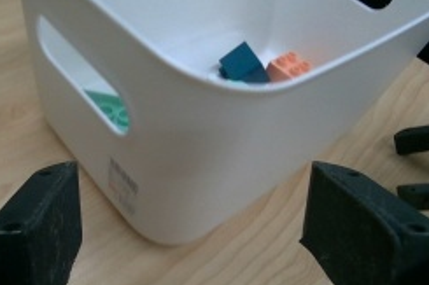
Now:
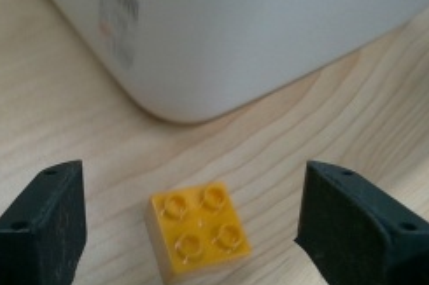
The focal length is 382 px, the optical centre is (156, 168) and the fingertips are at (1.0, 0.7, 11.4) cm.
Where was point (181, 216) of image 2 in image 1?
out of view
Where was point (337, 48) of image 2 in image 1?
[291, 165]
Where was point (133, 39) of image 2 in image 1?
[135, 201]
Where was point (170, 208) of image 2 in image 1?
out of view
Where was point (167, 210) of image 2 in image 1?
out of view
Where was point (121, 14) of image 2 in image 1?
[125, 186]
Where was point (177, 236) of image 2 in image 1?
out of view
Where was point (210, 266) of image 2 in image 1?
out of view
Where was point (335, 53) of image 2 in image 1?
[289, 169]
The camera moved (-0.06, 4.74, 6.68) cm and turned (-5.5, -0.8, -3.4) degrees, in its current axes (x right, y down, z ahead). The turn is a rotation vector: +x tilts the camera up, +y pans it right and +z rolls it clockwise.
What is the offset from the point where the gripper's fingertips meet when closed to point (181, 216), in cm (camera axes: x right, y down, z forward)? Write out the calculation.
Same point in image 1: out of view, so can't triangulate
Depth by eye: about 14.0 cm
Right of the camera = (x - centre x) * depth / focal length = (181 - 156) * 14.0 / 382 = 0.9 cm
Down from the camera = (y - centre y) * depth / focal length = (216 - 168) * 14.0 / 382 = 1.8 cm
Offset = (right, down, depth) - fingertips = (0.9, 1.8, 14.0) - (1.0, 0.7, 11.4) = (-0.1, 1.1, 2.6) cm
Between the fingers? no
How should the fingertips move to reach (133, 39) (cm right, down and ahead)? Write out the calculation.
Same point in image 1: (135, 201)
Lens distortion: small
With the camera's turn undone = (135, 201) rotated by (5.5, 0.8, 3.4) degrees = (140, 163)
Shift in y = 163 - 39 = 124 px
Pixels from centre = 163 - 168 = -5 px
Depth = (focal length * move down - pixels from centre * move ahead) / shift = (382 * 4.74 - (-5) * 6.68) / 124 = (1810.68 - (-33.4)) / 124 = 1844.08 / 124 = 14.9 cm
Right of the camera = (x - centre x) * depth / focal length = (133 - 156) * 14.9 / 382 = -0.9 cm
Down from the camera = (y - centre y) * depth / focal length = (39 - 168) * 14.9 / 382 = -5.0 cm
Offset = (right, down, depth) - fingertips = (-0.9, -5.0, 14.9) - (1.0, 0.7, 11.4) = (-1.9, -5.7, 3.5) cm
Between the fingers? no
